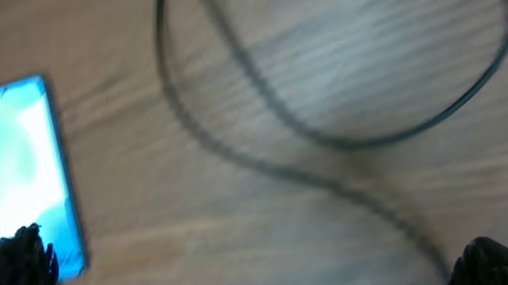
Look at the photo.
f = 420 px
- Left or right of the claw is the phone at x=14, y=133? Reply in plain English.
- That's left.
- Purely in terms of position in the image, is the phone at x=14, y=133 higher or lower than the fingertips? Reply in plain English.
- The phone at x=14, y=133 is higher in the image.
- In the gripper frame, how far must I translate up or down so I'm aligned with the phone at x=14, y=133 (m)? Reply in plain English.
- It's 0.085 metres down.
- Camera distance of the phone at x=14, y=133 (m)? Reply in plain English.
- About 0.327 metres.
